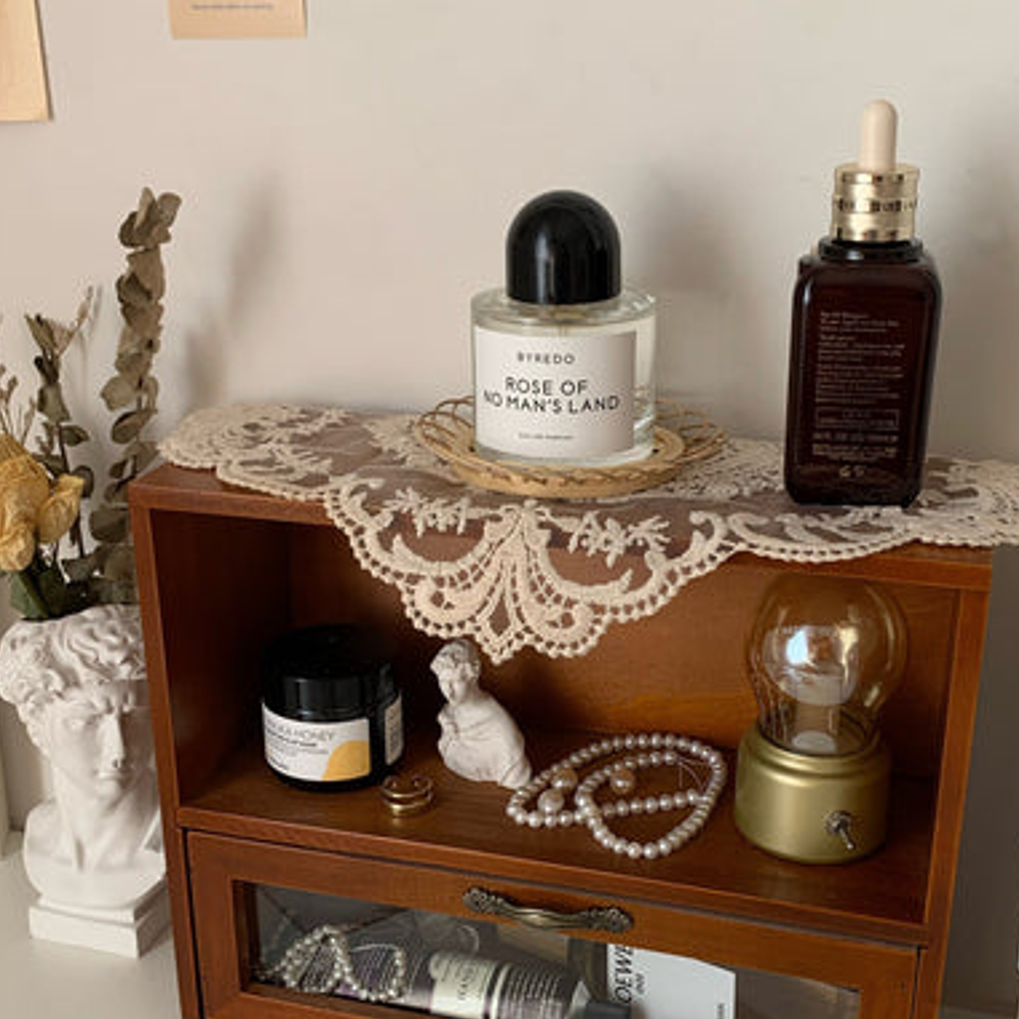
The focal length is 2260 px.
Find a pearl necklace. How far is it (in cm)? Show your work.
Position in the image: (624, 782)
Endpoints: (506, 806), (726, 779)
Span in the image = √((726 − 506)² + (806 − 779)²) = 222 px
Physical span ≈ 9.1 cm
Distance = focal length × physical span / span in the image = 2260 × 9.1 / 222 = 92.6 cm
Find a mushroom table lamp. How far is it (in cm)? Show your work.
Position in the image: (819, 720)
Endpoints: (806, 862), (833, 579)
Span in the image = √((833 − 806)² + (862 − 579)²) = 284 px
Physical span ≈ 11.0 cm
Distance = focal length × physical span / span in the image = 2260 × 11.0 / 284 = 87.5 cm
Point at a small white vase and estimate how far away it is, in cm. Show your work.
Position in the image: (89, 779)
Endpoints: (70, 616), (108, 950)
Span in the image = √((108 − 70)² + (950 − 616)²) = 336 px
Physical span ≈ 14.8 cm
Distance = focal length × physical span / span in the image = 2260 × 14.8 / 336 = 99.5 cm
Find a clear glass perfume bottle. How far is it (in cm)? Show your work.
Position in the image: (562, 343)
Endpoints: (560, 191), (568, 466)
Span in the image = √((568 − 560)² + (466 − 191)²) = 275 px
Physical span ≈ 10.2 cm
Distance = focal length × physical span / span in the image = 2260 × 10.2 / 275 = 83.8 cm
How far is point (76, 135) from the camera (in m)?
0.96
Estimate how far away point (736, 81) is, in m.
0.88
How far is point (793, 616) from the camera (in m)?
0.86
